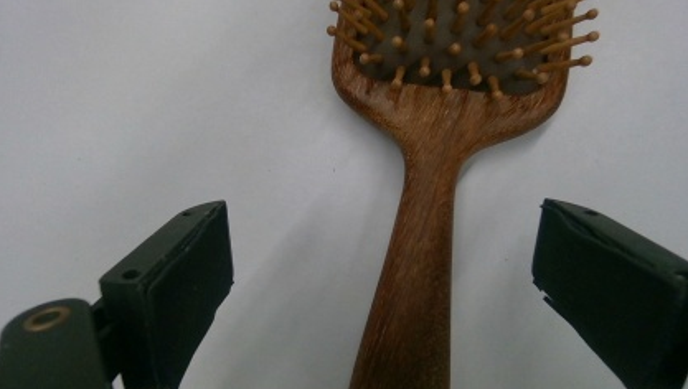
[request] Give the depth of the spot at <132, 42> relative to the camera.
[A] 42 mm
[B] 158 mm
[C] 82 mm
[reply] B
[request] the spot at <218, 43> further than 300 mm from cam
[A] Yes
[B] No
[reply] B
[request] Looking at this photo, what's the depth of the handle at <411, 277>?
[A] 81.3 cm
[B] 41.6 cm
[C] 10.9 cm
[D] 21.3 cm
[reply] C
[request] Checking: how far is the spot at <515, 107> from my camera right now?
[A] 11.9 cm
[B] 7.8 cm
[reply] A
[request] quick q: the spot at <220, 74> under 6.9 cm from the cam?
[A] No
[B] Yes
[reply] A
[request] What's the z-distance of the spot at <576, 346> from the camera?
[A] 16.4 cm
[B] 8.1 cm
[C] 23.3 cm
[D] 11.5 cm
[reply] D
